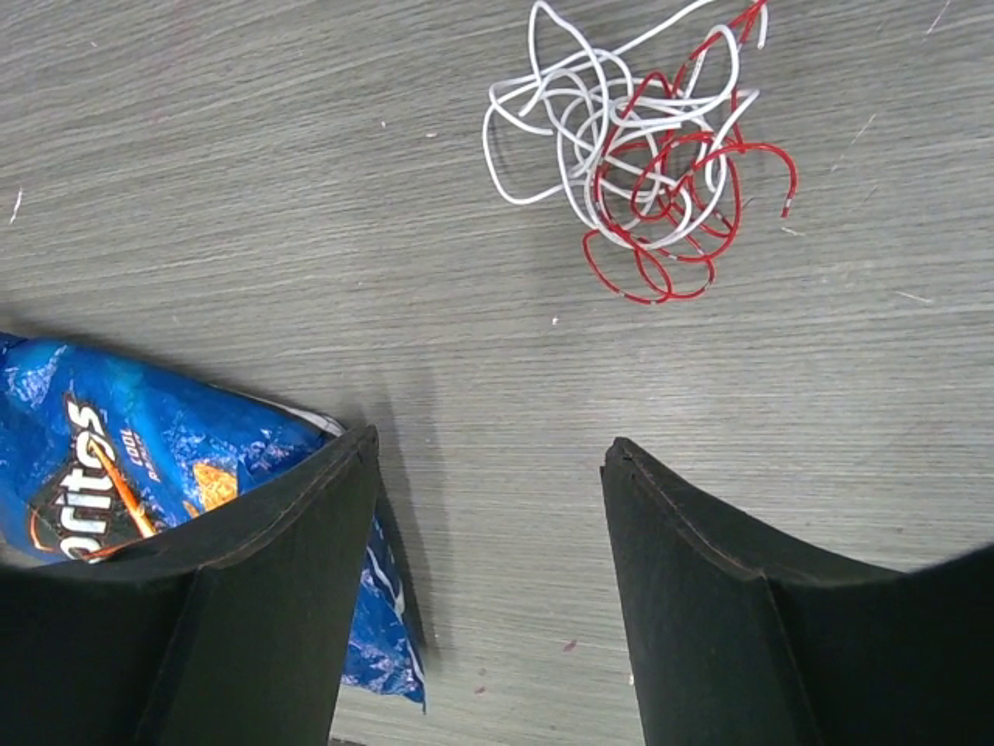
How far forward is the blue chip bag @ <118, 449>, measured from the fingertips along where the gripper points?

103 mm.

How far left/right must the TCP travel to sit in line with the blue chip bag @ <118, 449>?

Left 214 mm.

